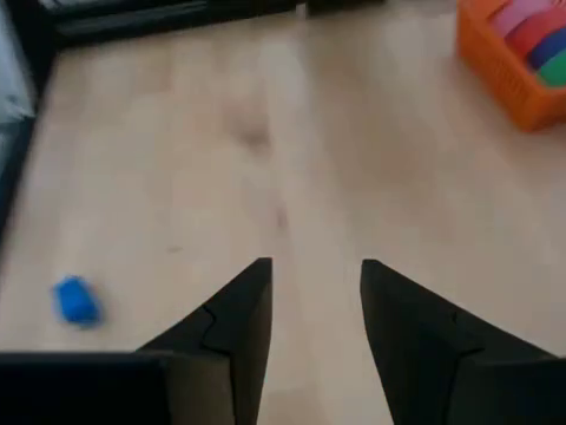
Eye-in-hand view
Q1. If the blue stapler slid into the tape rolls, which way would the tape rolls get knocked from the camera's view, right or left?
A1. Right.

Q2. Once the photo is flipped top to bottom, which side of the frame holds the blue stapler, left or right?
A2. Left.

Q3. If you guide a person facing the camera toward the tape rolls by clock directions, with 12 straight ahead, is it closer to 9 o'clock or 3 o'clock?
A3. 9 o'clock.

